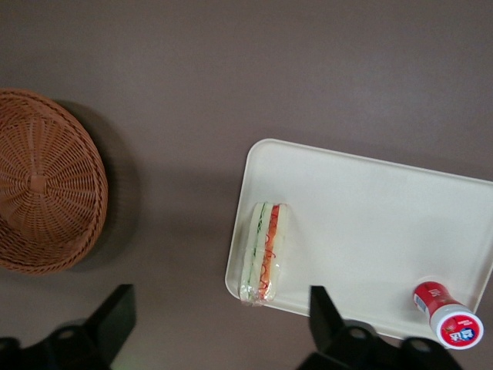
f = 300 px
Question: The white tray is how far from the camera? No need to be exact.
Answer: It's about 45 centimetres away.

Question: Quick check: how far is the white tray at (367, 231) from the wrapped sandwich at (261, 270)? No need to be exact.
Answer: It's about 17 centimetres.

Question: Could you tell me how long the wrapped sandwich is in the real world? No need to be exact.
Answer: It's 16 centimetres long.

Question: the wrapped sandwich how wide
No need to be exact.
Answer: Somewhere near 5 centimetres.

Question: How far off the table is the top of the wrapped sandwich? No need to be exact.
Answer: Its top is 5 centimetres up.

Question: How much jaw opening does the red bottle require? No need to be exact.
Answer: Best guess: 5 centimetres.

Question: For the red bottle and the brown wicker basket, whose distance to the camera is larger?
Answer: The brown wicker basket, it's more distant.

